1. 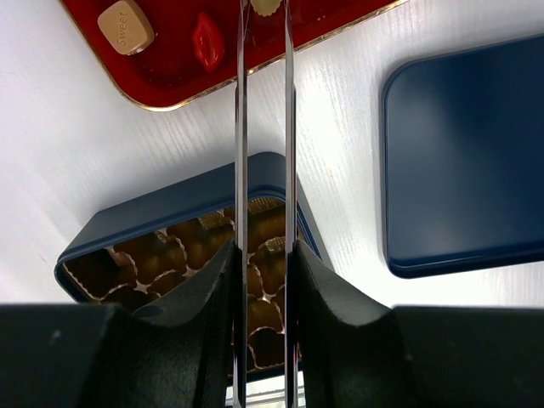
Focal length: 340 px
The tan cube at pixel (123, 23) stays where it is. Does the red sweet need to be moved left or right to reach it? Left.
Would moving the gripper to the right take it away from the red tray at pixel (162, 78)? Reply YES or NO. YES.
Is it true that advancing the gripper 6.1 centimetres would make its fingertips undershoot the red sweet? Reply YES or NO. YES.
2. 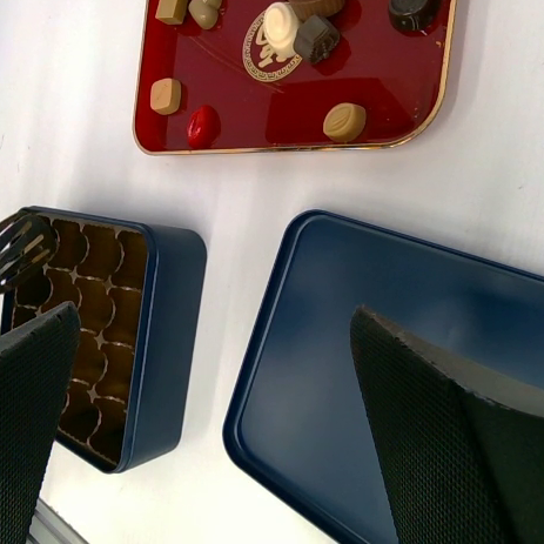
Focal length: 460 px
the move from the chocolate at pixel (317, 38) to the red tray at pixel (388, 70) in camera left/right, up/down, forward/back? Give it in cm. 4 centimetres to the right / 2 centimetres down / 1 centimetre back.
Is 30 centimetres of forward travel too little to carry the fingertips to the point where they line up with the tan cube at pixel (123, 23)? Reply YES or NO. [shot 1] NO.
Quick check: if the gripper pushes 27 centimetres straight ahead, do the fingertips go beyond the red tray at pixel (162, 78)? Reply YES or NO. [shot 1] YES.
